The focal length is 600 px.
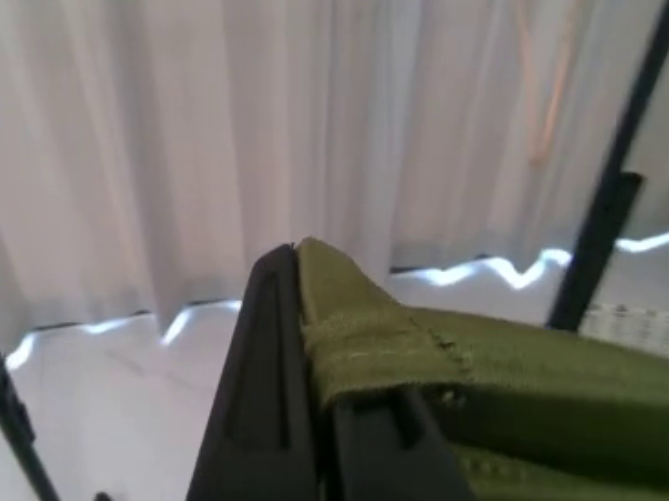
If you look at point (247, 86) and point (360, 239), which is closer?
point (247, 86)

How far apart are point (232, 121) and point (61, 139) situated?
36.8 centimetres

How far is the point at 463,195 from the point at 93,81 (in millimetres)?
950

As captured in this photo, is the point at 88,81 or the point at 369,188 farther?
the point at 369,188

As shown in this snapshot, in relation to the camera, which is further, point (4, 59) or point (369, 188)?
point (369, 188)

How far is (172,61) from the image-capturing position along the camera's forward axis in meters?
1.179

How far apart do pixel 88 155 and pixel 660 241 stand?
168.6 cm

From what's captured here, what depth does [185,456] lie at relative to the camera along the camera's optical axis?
1.190 meters

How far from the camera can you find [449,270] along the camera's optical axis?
68.90 inches

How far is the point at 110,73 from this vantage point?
1125 mm

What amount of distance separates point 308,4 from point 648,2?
0.771m

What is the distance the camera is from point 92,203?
1293 millimetres

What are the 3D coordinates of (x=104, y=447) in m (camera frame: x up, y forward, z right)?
(-0.426, 1.198, -0.493)

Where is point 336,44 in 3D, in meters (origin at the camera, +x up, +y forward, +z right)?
(0.421, 1.240, 0.001)

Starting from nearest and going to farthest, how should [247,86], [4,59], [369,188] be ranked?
[4,59]
[247,86]
[369,188]

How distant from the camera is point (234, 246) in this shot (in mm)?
1484

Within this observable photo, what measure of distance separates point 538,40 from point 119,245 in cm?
106.6

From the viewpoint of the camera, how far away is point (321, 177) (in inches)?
54.75

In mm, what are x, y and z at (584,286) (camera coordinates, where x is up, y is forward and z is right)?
(-47, 779, 306)

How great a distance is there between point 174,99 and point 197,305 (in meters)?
0.577

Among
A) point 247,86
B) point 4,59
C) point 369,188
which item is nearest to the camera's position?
point 4,59

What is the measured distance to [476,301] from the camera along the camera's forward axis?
1666mm

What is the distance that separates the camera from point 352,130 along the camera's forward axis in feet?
4.470
